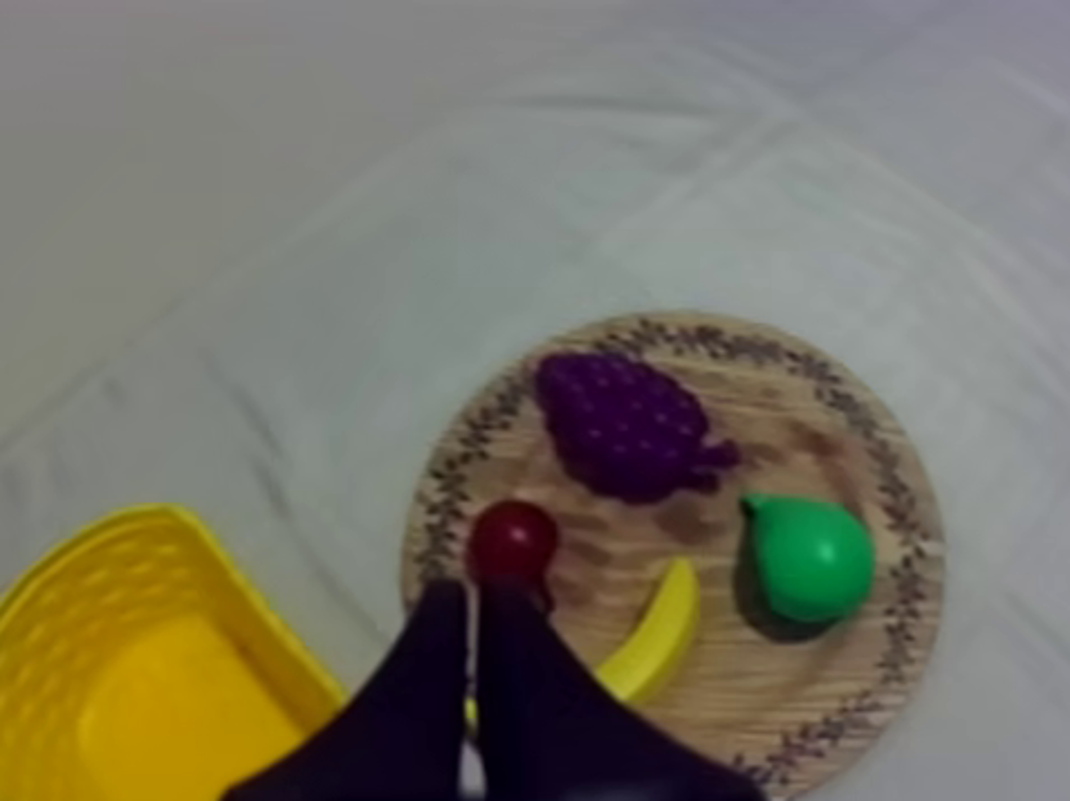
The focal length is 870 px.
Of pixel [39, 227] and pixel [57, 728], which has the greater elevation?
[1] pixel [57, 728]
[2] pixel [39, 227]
2
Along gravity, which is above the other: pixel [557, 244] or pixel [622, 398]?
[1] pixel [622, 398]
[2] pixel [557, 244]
1
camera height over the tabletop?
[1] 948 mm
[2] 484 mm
2
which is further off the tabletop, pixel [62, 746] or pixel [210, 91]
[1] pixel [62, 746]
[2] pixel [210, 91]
2
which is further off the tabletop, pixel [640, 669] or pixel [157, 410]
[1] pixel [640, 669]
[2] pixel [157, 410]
1
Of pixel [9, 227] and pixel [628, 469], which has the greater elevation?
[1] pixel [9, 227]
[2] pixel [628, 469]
1
